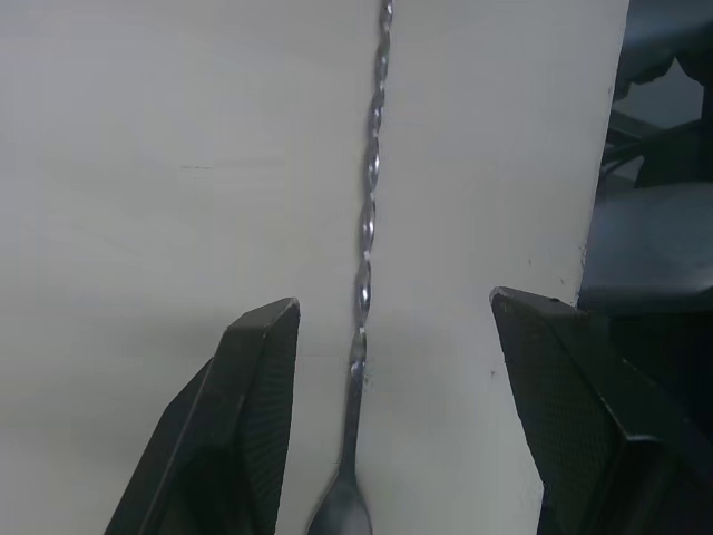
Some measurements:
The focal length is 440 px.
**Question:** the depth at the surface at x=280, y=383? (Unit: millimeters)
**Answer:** Depth: 77 mm.

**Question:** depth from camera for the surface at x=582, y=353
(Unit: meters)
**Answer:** Looks like 0.065 m.

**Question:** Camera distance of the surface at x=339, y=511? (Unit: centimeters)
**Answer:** 12.1 cm or so.

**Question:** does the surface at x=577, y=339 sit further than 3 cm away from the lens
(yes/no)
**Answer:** Yes.

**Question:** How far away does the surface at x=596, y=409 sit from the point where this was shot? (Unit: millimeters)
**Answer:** 60 mm, roughly.

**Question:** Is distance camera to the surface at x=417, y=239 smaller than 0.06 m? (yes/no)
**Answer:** No.

